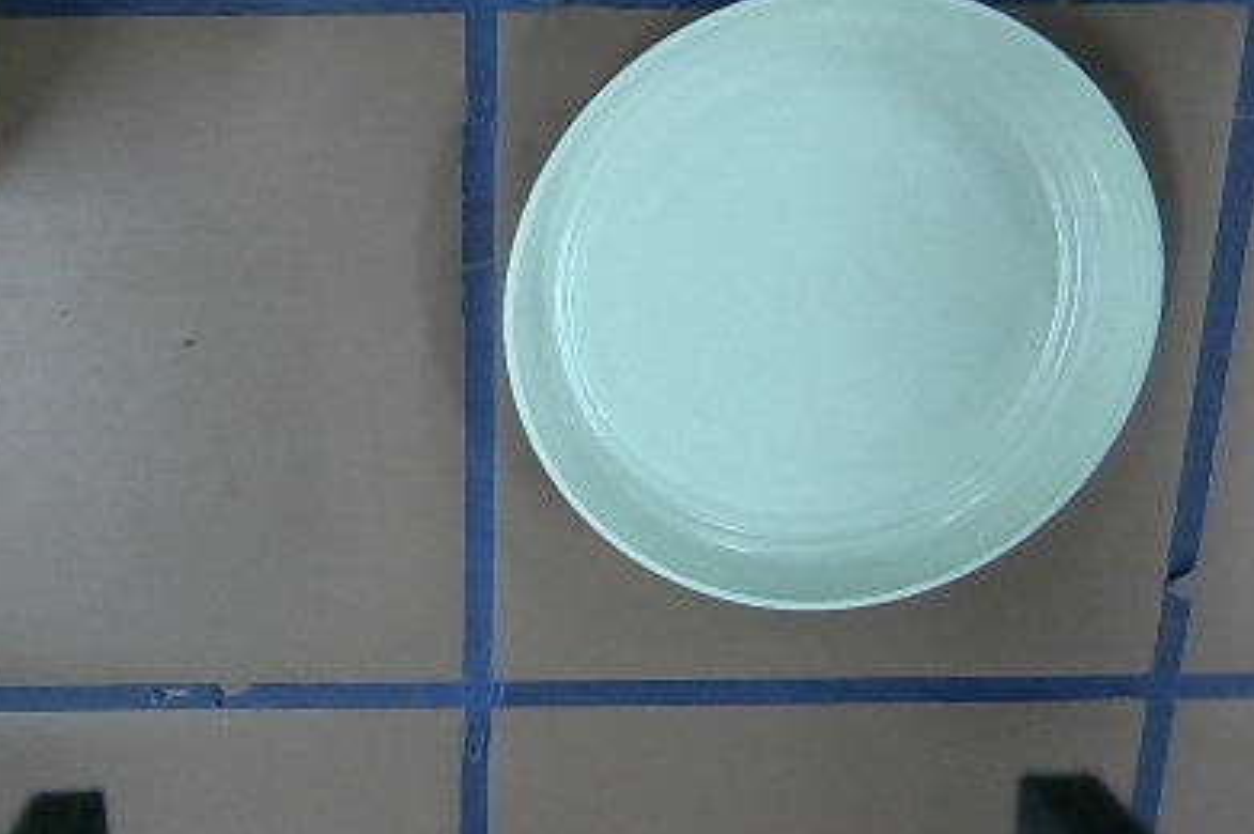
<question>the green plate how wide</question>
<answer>20.0 cm</answer>
